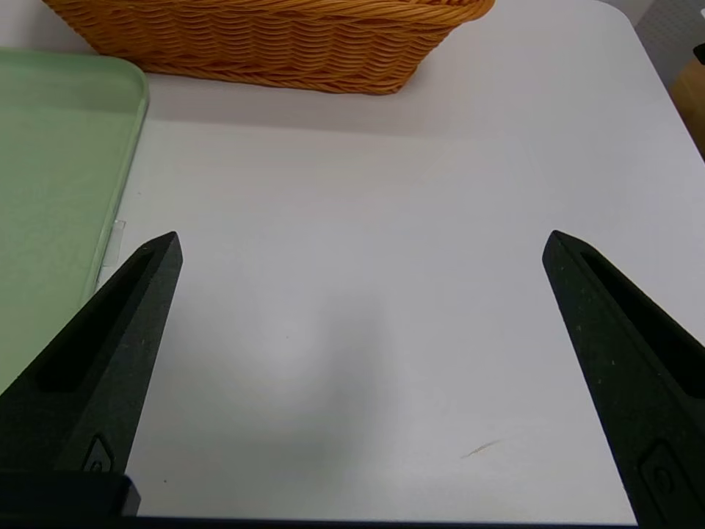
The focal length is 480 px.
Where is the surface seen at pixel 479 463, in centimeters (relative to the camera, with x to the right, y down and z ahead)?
(5.9, 9.3, 22.5)

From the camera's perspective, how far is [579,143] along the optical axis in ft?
1.21

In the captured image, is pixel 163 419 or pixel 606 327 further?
pixel 163 419

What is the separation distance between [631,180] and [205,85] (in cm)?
31.6

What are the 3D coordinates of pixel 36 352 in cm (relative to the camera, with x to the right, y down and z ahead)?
(-15.3, 4.2, 21.9)

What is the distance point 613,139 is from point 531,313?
186 millimetres

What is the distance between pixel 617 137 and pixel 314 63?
9.37 inches

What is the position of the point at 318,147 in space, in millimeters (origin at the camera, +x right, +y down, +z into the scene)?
(-24, -80, 327)

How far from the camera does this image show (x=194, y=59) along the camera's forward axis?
32.9 centimetres

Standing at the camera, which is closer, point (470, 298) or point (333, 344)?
point (333, 344)

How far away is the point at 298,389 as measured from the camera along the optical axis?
23.1 centimetres

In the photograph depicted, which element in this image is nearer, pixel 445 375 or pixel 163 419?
pixel 163 419

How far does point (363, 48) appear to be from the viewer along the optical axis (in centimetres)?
31.2

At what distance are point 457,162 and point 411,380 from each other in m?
0.17

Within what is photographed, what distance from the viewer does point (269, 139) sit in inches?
12.77

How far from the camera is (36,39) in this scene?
1.130 ft

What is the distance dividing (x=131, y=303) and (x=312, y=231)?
0.639 ft

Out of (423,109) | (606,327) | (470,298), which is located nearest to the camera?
(606,327)

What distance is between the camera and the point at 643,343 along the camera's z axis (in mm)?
92

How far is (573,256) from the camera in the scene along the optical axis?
118 mm

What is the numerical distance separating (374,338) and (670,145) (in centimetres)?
29.7

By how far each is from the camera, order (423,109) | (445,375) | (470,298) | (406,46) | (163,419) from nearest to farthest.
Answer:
(163,419), (445,375), (470,298), (406,46), (423,109)

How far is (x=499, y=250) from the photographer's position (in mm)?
300
